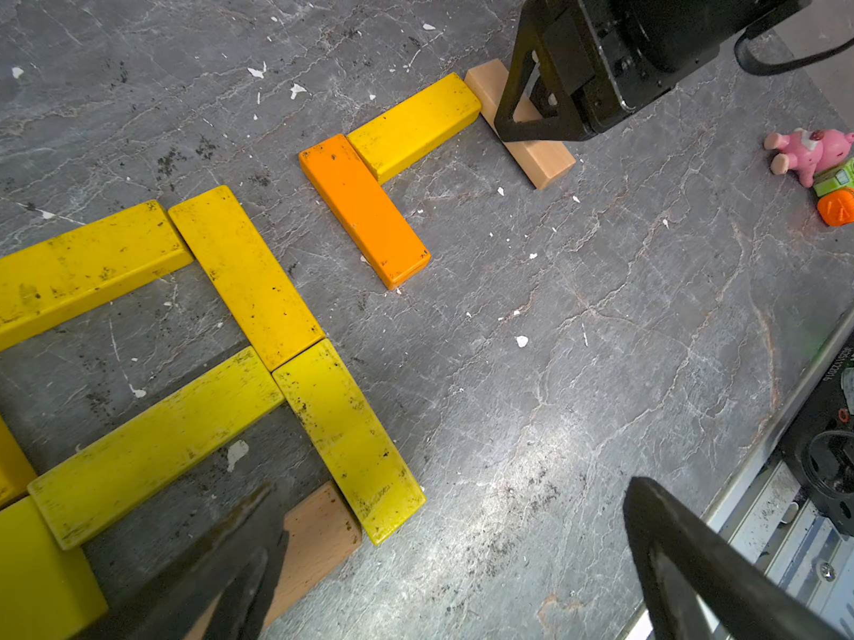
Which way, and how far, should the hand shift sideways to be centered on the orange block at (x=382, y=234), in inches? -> Left by 1.6 inches.
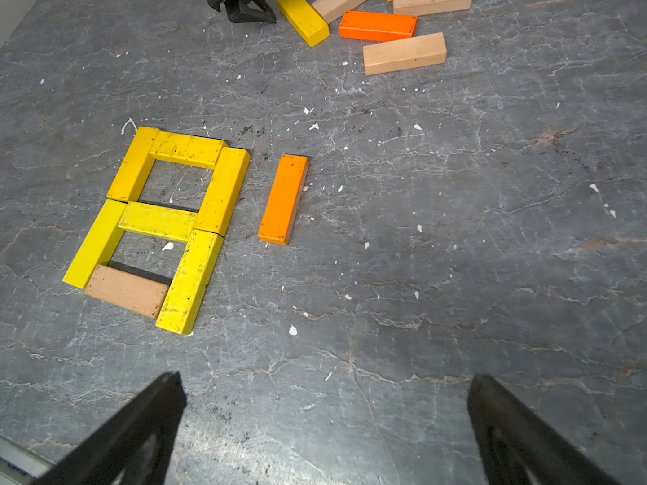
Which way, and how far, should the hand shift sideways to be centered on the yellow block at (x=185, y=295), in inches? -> Left by 5.3 inches.
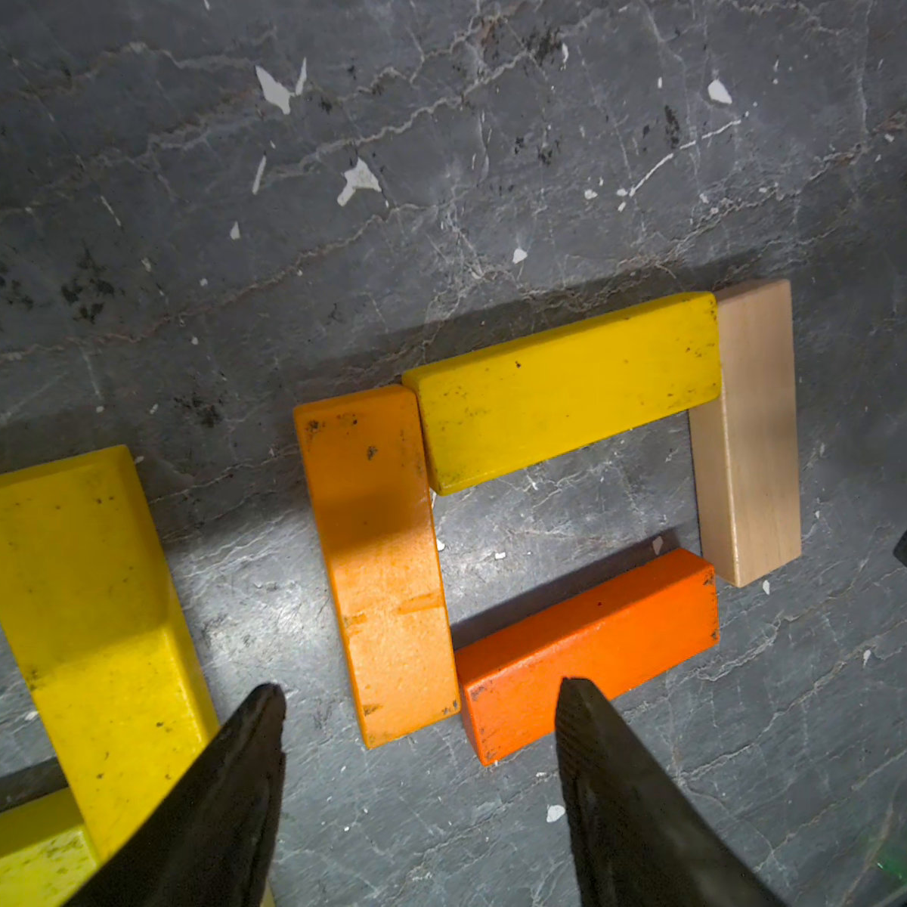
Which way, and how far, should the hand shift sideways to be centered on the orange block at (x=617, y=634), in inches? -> Right by 2.3 inches.
